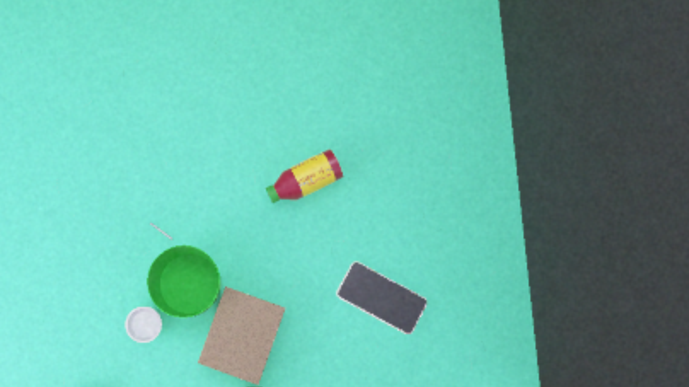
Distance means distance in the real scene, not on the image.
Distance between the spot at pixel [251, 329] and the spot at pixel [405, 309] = 0.265 meters
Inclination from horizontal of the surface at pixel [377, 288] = 0°
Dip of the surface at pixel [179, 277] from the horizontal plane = 0°
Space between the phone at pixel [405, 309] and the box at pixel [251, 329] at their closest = 0.091 meters
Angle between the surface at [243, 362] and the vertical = 90°
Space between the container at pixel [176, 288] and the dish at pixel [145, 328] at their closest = 0.018 meters
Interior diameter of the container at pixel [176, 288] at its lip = 0.114 meters
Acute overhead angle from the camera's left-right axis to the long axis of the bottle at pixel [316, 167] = 27°
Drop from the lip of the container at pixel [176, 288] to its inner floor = 0.080 meters
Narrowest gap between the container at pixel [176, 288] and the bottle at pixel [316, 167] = 0.141 meters
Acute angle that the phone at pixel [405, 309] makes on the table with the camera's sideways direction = 28°
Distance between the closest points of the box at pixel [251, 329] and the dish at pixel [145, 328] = 0.080 meters
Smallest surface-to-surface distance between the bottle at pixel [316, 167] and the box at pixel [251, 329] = 0.160 meters
